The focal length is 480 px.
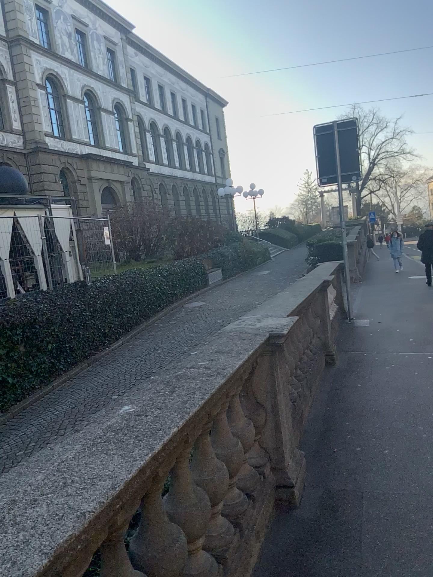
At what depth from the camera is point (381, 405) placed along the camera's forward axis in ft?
14.0

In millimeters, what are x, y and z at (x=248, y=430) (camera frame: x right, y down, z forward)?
(181, 825, 2654)

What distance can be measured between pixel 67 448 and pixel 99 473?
0.18m

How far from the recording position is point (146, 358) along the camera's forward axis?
2.21 metres

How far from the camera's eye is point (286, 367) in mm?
3592

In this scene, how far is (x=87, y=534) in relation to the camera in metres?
1.01

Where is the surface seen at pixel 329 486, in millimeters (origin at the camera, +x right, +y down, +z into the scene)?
(710, 1278, 2980)

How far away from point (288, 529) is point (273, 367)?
0.88 metres

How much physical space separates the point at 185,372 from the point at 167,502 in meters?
0.48

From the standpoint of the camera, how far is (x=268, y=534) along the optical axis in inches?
100

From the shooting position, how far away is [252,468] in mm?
2680

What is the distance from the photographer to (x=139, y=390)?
1709mm

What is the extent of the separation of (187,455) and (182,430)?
16.7 inches

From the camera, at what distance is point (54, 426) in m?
1.45

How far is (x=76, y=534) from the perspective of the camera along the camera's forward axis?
0.93 meters

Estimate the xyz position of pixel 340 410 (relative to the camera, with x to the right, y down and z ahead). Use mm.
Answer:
(1110, 1137, 4238)

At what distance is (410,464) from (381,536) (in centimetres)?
85
